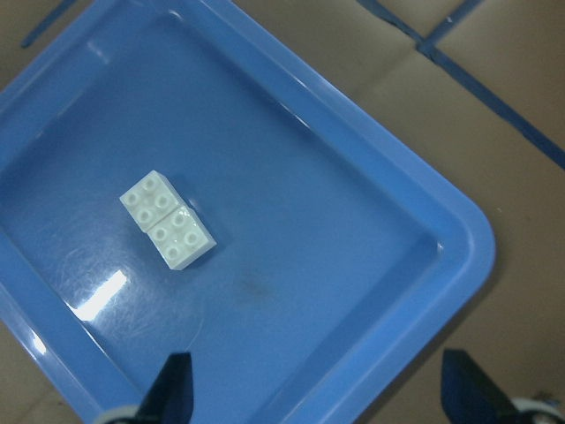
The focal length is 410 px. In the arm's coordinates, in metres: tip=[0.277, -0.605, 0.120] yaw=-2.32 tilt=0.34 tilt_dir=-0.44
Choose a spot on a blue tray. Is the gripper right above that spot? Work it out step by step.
Blue tray: pixel (350, 252)
Where the gripper would land: (322, 334)
Error right in the image ~ 0.021 m
Error up in the image ~ 0.054 m
Image right, in the arm's axes = (cos(yaw), sin(yaw)) = (cos(-2.32), sin(-2.32)) = (-0.681, -0.732)
Image up, in the arm's axes = (-sin(yaw), cos(yaw)) = (0.732, -0.681)
Move = error right * image right + error up * image up = 0.021 * (-0.681, -0.732) + 0.054 * (0.732, -0.681) = (0.025, -0.052) m
Target = tip + move = (0.277, -0.605) + (0.025, -0.052) = (0.302, -0.657) m
Distance to move = sqrt(0.025**2 + (-0.052)**2) = 0.058 m
Lined up (within 0.02 m)? 0.058 >= 0.02, so no
